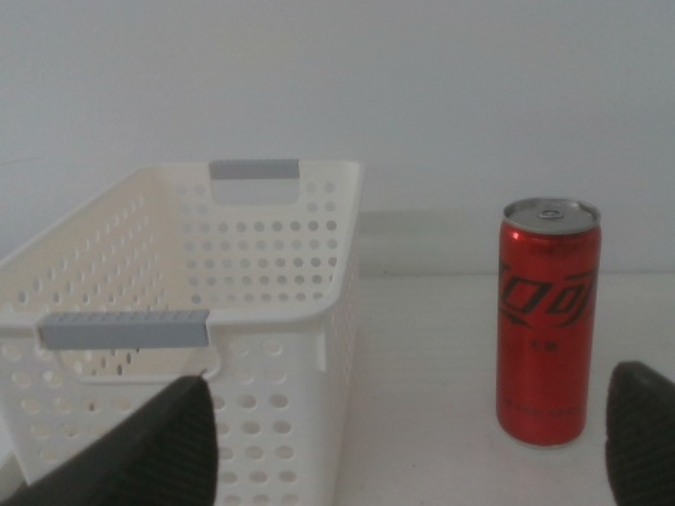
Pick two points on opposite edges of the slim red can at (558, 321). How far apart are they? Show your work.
Actual size ≈ 5.3 cm
Opposite edges: (498, 320), (593, 323)
Size in the image = sqrt((593 - 498)^2 + (323 - 320)^2) = 95 px
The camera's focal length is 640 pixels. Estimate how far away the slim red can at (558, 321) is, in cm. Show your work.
Depth = focal length * actual size / size in the image = 640 * 5.3 / 95 = 35.7 cm
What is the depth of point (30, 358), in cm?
29.2
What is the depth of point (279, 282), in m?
0.555
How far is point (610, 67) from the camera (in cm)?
56.7
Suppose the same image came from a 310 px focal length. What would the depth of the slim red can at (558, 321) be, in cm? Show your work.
Depth = focal length * actual size / size in the image = 310 * 5.3 / 95 = 17.3 cm
